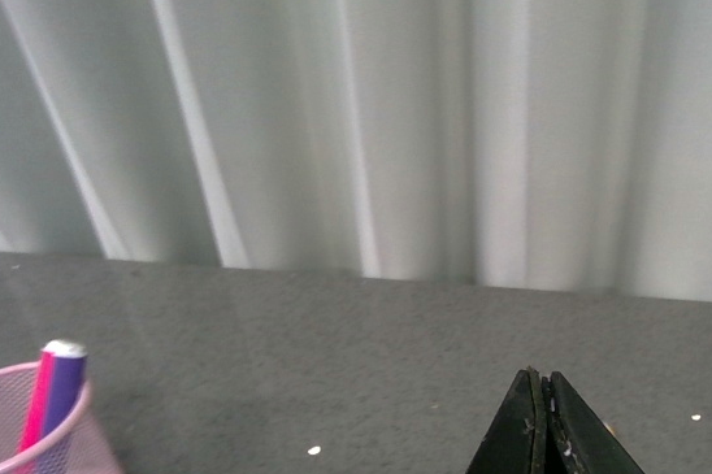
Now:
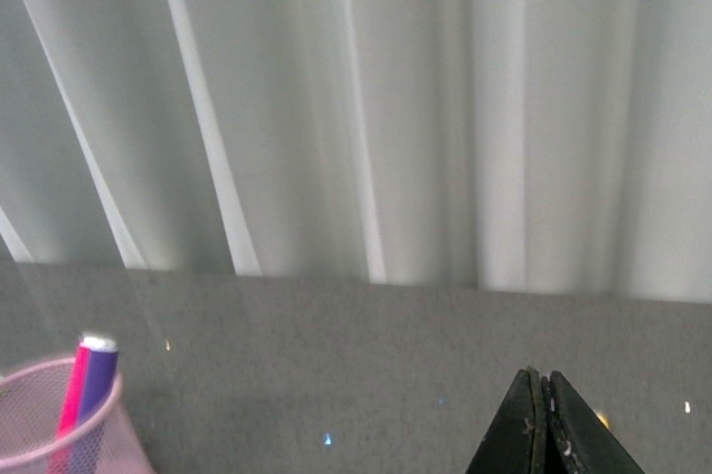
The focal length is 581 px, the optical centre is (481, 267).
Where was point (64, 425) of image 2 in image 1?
[27, 437]
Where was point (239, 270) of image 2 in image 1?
[227, 262]
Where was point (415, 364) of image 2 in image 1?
[409, 365]
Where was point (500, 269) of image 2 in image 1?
[500, 264]
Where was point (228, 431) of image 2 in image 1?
[210, 437]
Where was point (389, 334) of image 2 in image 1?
[382, 332]
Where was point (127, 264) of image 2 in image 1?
[109, 254]
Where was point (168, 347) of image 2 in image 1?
[149, 344]
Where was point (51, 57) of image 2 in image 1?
[21, 35]
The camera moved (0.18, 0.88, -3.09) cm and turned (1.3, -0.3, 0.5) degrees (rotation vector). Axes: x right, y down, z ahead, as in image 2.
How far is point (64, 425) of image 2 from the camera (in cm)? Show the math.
Same point in image 1: (27, 437)
Lens distortion: too large to triangulate
Depth ≈ 38.8 cm
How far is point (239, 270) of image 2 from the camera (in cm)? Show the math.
Same point in image 1: (227, 262)
Lens distortion: small
With the camera's turn undone = (227, 262) rotated by (-1.3, 0.3, -0.5) degrees = (231, 277)
Parallax in x = 231 - 239 = -8 px, too small to triangulate
Depth ≈ 72.5 cm
